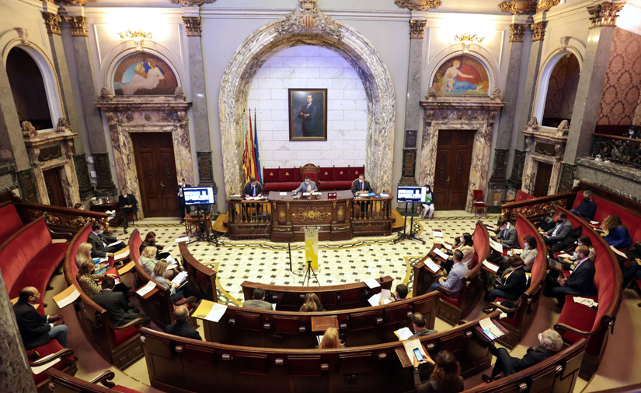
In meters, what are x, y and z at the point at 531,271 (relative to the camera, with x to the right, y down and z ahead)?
(3.82, 1.35, 6.34)

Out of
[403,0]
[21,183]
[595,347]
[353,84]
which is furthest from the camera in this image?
[353,84]

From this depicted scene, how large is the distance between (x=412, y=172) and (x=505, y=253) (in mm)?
4760

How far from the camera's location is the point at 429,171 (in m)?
11.6

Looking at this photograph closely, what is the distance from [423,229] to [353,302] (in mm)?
5443

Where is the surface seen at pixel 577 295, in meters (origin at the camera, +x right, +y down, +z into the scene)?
(4.15, 1.59, 5.63)

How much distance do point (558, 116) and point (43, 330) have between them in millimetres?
14244

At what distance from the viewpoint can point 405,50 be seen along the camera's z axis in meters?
10.6

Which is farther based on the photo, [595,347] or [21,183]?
[21,183]

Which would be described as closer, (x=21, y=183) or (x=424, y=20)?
(x=21, y=183)

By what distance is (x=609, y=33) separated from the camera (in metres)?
8.19

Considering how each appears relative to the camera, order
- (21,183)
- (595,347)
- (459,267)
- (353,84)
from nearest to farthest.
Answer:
(595,347), (459,267), (21,183), (353,84)

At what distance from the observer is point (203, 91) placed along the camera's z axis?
411 inches

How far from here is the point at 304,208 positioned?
940 cm

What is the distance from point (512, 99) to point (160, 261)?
1110cm

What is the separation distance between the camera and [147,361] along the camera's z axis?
14.3 feet

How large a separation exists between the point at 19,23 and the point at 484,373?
40.1 feet

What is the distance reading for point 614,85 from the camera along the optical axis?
8.62 meters

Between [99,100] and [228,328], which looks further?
[99,100]

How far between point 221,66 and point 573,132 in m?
9.80

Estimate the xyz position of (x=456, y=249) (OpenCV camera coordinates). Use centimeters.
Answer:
(261, 101, 670)

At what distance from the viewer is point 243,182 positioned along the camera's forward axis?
1195cm

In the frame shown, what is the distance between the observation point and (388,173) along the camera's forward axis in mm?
11422
